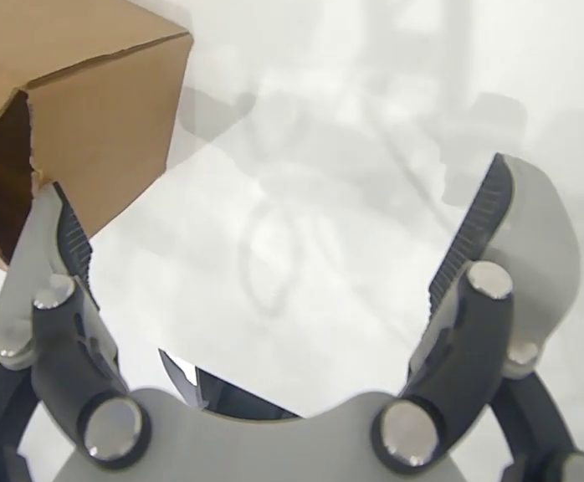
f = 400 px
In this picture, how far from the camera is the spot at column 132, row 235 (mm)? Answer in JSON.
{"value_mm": 231}
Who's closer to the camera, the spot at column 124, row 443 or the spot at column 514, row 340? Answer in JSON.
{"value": "spot at column 124, row 443"}
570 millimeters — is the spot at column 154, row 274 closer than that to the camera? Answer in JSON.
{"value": true}
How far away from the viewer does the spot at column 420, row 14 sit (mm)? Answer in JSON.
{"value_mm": 116}
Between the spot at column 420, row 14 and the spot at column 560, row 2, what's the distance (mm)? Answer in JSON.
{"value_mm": 36}
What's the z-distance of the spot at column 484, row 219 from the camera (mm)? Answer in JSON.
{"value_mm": 94}
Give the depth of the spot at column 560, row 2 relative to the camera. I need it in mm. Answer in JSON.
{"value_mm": 104}
